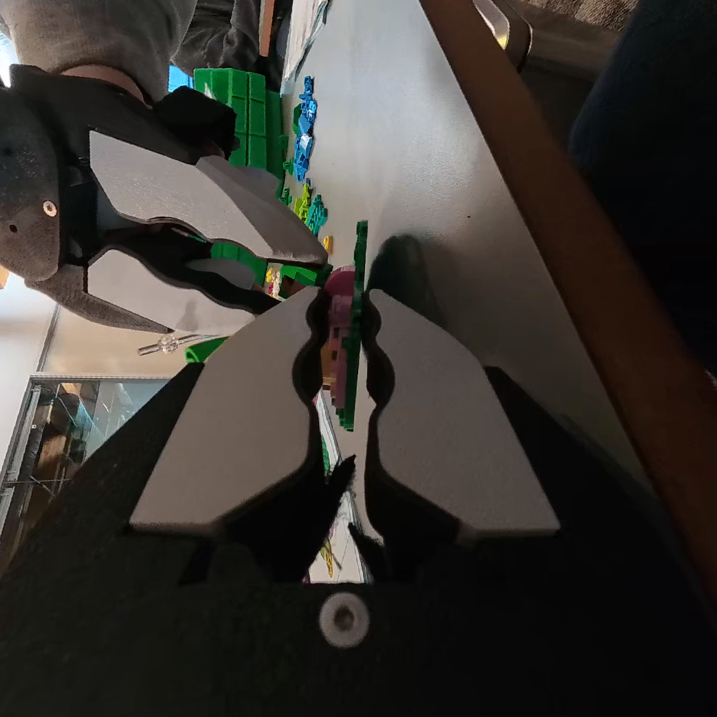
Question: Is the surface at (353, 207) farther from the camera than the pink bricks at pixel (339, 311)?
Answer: Yep.

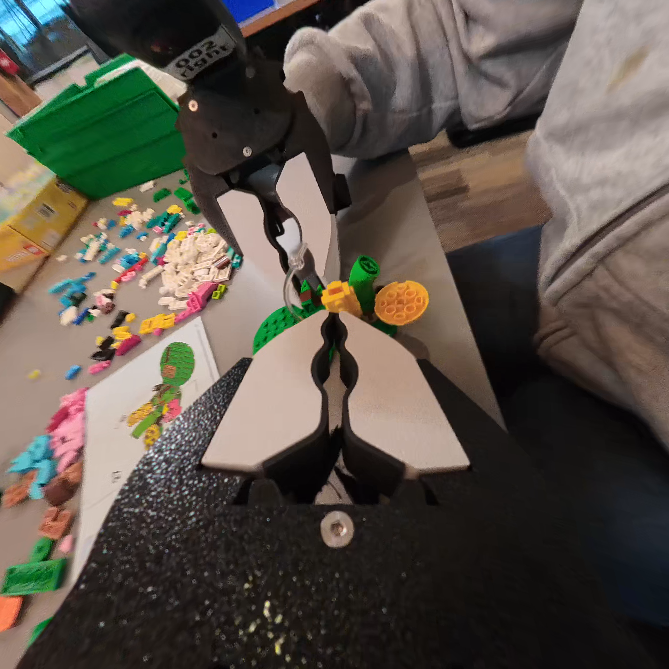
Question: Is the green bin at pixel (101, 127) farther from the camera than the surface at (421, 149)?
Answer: Nope.

